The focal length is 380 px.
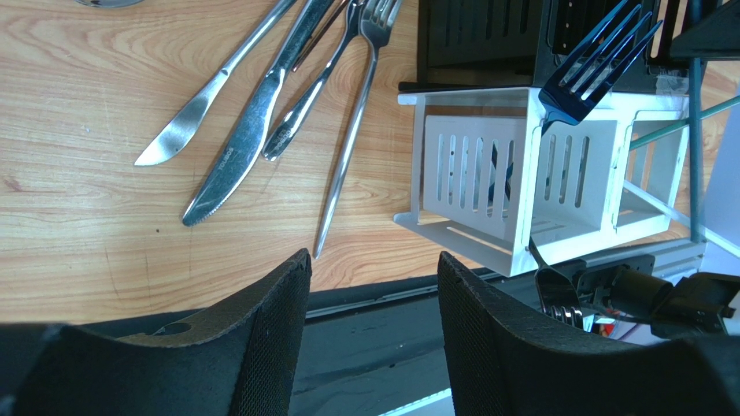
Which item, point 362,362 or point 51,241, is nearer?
point 51,241

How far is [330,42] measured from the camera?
10.49 inches

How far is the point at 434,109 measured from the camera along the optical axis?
0.957 feet

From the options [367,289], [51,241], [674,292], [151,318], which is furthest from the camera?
[674,292]

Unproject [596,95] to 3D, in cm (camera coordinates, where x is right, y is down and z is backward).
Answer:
(10.3, -5.4, -17.3)

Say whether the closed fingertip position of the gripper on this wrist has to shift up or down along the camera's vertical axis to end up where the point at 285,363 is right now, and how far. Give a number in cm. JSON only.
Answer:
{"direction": "down", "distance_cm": 2.4}

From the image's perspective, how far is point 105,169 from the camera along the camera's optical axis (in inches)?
8.64

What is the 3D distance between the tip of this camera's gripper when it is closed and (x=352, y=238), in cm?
16.7

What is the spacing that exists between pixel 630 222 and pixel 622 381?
288 mm

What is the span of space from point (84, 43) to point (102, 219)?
99 millimetres

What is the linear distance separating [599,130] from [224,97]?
24.8 cm

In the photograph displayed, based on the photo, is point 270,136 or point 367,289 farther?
point 367,289

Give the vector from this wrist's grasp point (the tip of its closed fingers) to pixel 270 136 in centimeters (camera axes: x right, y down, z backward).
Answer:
(-7.2, -7.1, -11.0)

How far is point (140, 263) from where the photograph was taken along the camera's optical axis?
24.1 cm

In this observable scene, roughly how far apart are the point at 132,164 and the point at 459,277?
211mm

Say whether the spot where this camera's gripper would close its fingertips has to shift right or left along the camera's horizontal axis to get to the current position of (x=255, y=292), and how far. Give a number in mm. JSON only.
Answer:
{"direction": "left", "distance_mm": 31}

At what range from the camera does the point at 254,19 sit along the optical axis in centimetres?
23.9

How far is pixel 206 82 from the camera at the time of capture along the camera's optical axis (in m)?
0.23

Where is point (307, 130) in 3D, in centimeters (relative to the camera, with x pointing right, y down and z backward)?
(-5.0, -5.9, -27.4)

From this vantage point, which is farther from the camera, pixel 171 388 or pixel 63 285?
pixel 63 285

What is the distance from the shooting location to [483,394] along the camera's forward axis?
3.33 inches

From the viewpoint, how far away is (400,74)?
0.30 m

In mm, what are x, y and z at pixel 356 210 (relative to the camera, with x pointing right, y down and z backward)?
(-15, -1, -311)

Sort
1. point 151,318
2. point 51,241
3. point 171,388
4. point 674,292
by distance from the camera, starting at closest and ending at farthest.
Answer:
point 171,388, point 51,241, point 151,318, point 674,292

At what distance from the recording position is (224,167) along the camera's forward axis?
248 mm

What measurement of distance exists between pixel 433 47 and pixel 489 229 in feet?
0.47

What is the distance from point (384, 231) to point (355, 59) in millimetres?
143
